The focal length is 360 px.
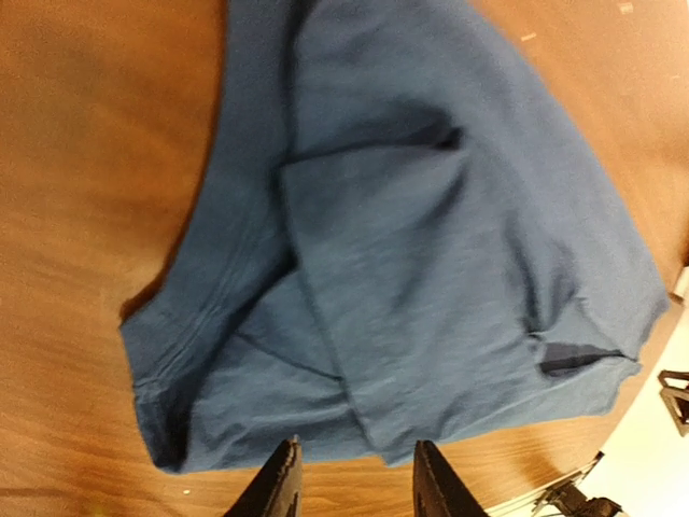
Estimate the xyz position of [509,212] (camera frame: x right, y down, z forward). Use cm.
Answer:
(8.0, -2.9, 17.3)

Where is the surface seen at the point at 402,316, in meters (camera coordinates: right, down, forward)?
(0.022, 0.021, 0.159)

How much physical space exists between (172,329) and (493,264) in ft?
0.479

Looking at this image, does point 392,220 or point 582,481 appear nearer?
point 392,220

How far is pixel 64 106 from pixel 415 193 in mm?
132

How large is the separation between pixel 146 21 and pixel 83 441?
185 millimetres

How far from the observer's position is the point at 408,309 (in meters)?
0.159

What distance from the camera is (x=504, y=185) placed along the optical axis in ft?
0.536

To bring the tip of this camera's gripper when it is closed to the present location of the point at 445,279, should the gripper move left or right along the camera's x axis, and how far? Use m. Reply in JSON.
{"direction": "right", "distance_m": 0.040}

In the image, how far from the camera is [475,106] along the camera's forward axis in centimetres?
13.8

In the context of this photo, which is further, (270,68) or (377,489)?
(377,489)

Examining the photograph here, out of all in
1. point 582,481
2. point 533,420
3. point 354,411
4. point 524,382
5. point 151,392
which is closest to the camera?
point 151,392

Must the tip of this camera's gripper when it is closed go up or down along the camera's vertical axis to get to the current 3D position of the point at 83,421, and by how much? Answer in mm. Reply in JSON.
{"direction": "down", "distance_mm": 19}

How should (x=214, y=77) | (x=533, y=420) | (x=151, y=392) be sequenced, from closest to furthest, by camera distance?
1. (x=214, y=77)
2. (x=151, y=392)
3. (x=533, y=420)

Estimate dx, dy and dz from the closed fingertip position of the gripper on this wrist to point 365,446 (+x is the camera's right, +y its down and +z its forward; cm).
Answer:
(0.5, 3.9, 8.0)

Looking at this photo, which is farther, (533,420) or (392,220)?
(533,420)

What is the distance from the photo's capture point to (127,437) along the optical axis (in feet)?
0.467

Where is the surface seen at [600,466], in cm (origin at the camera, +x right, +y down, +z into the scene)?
(64.3, 51.4, 69.7)

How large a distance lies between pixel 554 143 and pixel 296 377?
18.8 cm

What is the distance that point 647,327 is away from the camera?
0.409 m

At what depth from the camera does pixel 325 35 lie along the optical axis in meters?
0.104

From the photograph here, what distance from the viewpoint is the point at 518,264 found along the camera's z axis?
19.6 centimetres

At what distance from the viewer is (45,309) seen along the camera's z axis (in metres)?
0.106

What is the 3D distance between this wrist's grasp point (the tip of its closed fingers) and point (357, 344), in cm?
6.7

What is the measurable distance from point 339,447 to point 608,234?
0.263 metres

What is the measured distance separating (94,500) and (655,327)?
2.438ft

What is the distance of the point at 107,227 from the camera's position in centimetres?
10.9
